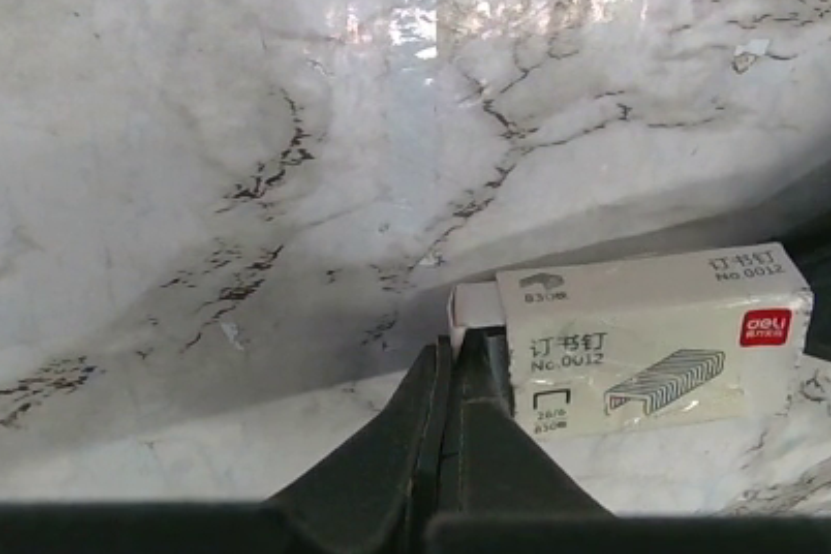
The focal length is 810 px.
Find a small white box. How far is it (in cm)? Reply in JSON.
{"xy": [664, 340], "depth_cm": 14.2}
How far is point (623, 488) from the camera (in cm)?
20.3
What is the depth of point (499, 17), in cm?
12.3
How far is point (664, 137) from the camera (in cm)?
14.7
